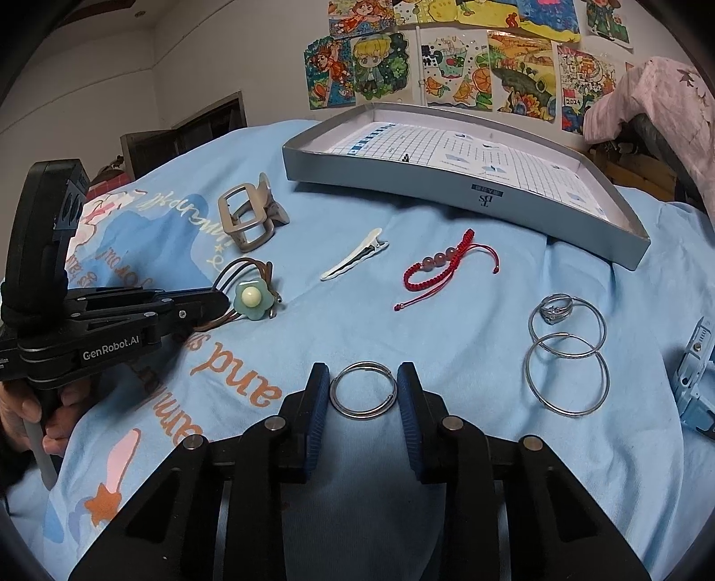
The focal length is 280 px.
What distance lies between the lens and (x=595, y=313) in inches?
4.57

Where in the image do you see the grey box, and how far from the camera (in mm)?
[447,188], 185 mm

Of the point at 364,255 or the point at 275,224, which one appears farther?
the point at 275,224

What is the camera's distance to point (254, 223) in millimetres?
197

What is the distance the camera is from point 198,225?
22.0 cm

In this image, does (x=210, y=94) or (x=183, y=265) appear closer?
(x=183, y=265)

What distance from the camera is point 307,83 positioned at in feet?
3.190

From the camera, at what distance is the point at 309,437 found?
0.074 metres

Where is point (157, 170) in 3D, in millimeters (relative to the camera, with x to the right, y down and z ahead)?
(-378, -245, 367)

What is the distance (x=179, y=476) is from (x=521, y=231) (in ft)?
0.788

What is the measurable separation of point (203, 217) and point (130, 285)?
10.1cm

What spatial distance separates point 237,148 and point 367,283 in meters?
0.298

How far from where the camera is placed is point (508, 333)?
11.4 cm

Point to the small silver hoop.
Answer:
(363, 390)

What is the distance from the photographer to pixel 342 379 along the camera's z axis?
0.369ft

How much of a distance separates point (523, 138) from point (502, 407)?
0.401 metres

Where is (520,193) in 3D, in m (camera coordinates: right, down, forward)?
(0.114, -0.077, 0.161)

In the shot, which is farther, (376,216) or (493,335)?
(376,216)

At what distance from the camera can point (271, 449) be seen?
0.065 m
